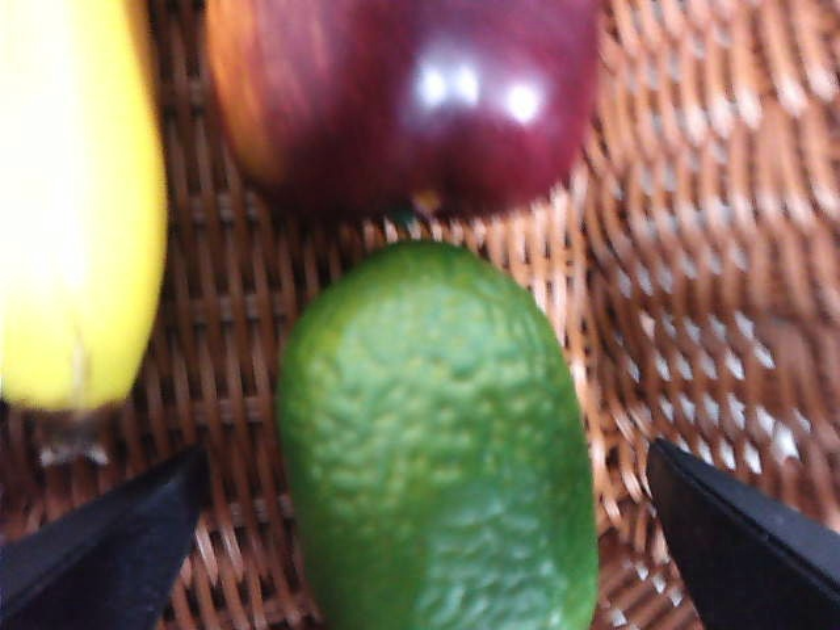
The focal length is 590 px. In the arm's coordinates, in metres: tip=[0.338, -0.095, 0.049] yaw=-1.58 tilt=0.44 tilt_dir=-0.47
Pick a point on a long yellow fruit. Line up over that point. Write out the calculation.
Long yellow fruit: at (74, 197)
Going straight down, the gripper lands at: (434, 458)
Error right in the image ≈ -0.060 m
Error up in the image ≈ 0.046 m
Image right, in the arm's axes = (cos(yaw), sin(yaw)) = (cos(-1.58), sin(-1.58)) = (-0.009, -1.000)
Image up, in the arm's axes = (-sin(yaw), cos(yaw)) = (1.000, -0.009)
Move = error right * image right + error up * image up = -0.060 * (-0.009, -1.000) + 0.046 * (1.000, -0.009) = (0.047, 0.060) m
Goal = tip + move = (0.338, -0.095) + (0.047, 0.060) = (0.385, -0.035) m
Distance to move = sqrt(0.047^2 + 0.060^2) = 0.076 m
Lined up before moving (within 0.02 m)? 0.076 >= 0.02, so no
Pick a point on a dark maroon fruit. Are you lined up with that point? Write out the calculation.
Dark maroon fruit: at (406, 97)
Going straight down, the gripper lands at: (434, 458)
Error right in the image ≈ -0.013 m
Error up in the image ≈ 0.059 m
Image right, in the arm's axes = (cos(yaw), sin(yaw)) = (cos(-1.58), sin(-1.58)) = (-0.009, -1.000)
Image up, in the arm's axes = (-sin(yaw), cos(yaw)) = (1.000, -0.009)
Move = error right * image right + error up * image up = -0.013 * (-0.009, -1.000) + 0.059 * (1.000, -0.009) = (0.059, 0.012) m
Goal = tip + move = (0.338, -0.095) + (0.059, 0.012) = (0.397, -0.083) m
Distance to move = sqrt(0.059^2 + 0.012^2) = 0.060 m
Lined up (within 0.02 m)? 0.060 >= 0.02, so no
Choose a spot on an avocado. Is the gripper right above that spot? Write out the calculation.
Avocado: at (441, 446)
Going straight down, the gripper lands at: (434, 458)
Error right in the image ≈ -0.007 m
Error up in the image ≈ 0.009 m
Image right, in the arm's axes = (cos(yaw), sin(yaw)) = (cos(-1.58), sin(-1.58)) = (-0.009, -1.000)
Image up, in the arm's axes = (-sin(yaw), cos(yaw)) = (1.000, -0.009)
Move = error right * image right + error up * image up = -0.007 * (-0.009, -1.000) + 0.009 * (1.000, -0.009) = (0.009, 0.007) m
Goal = tip + move = (0.338, -0.095) + (0.009, 0.007) = (0.347, -0.088) m
Distance to move = sqrt(0.009^2 + 0.007^2) = 0.011 m
Lined up (within 0.02 m)? 0.011 < 0.02, so yes
